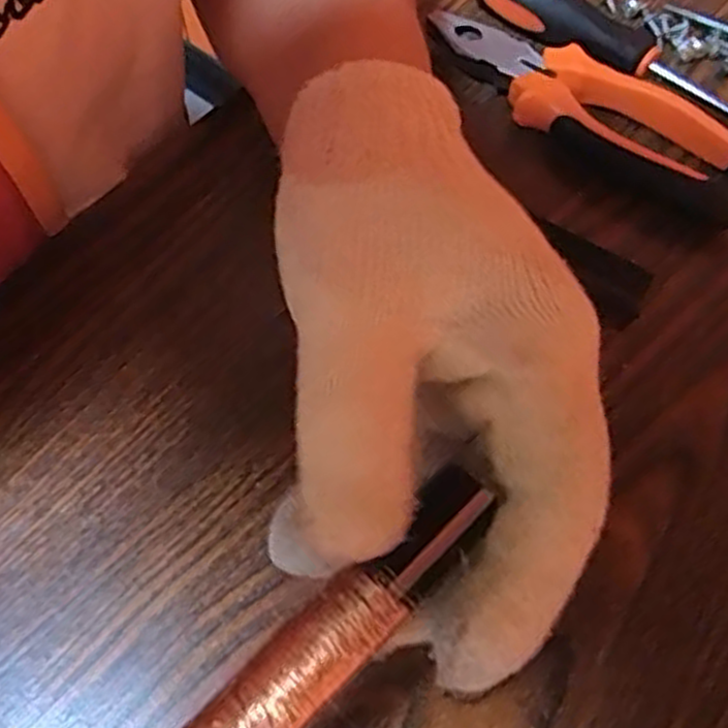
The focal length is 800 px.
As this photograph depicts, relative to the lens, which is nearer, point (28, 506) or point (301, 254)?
point (301, 254)

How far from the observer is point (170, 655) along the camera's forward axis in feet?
0.84

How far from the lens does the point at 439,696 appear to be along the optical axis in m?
0.25

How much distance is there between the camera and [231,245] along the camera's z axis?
32.0 cm

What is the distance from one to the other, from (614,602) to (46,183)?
23.6cm

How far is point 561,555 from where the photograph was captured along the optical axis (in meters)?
0.18

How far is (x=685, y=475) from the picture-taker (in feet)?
0.92

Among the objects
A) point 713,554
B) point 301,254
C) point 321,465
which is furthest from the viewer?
point 713,554

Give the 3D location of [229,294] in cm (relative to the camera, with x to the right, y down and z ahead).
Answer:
(-5.2, -2.8, 31.0)

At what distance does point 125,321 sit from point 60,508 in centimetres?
7.4

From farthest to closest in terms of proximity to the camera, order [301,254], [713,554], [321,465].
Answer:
[713,554], [301,254], [321,465]

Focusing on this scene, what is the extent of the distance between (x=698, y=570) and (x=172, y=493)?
174mm

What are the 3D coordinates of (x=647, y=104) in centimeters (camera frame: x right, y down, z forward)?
(12.0, -11.1, 33.1)

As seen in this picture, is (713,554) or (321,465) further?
(713,554)

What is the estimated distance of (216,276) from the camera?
0.32 m

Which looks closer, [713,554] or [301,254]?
[301,254]

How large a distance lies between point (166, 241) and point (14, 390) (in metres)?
0.08

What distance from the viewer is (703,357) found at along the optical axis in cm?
29.6

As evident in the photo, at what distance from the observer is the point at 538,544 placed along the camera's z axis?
186 millimetres

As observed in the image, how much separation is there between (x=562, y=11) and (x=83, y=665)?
0.32 metres

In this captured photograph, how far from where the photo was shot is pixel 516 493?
0.19m

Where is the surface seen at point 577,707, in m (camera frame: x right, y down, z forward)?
(0.063, 0.100, 0.247)

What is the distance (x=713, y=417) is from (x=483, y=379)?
13.2 cm
